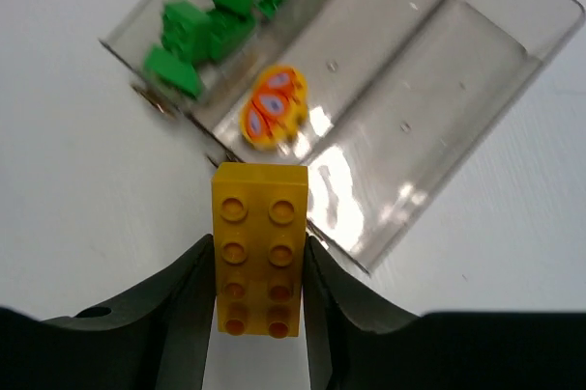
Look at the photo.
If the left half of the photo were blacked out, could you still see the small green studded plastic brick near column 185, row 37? No
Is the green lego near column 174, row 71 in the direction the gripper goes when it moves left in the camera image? Yes
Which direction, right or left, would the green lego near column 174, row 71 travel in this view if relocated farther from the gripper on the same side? Left
